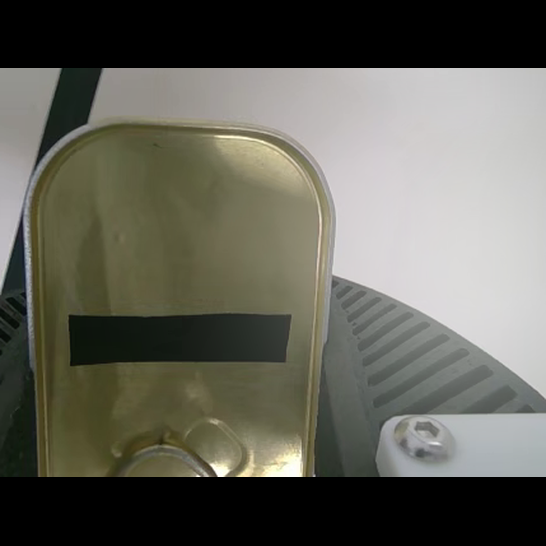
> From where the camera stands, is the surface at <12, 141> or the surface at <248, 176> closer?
surface at <248, 176>
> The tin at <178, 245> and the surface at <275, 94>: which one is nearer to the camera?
tin at <178, 245>
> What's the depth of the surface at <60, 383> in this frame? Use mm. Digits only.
89
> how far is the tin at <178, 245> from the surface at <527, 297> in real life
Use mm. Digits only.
277
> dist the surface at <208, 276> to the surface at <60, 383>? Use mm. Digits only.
33
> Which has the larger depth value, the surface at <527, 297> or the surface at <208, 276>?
surface at <527, 297>
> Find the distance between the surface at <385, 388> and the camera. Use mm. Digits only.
83
